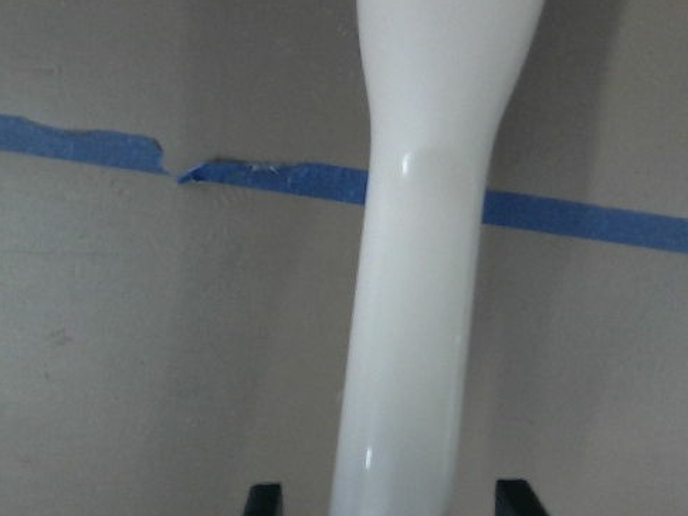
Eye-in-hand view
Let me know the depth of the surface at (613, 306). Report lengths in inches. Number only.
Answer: 7.6
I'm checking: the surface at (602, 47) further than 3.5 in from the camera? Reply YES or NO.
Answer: YES
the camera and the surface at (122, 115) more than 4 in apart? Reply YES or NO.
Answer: YES
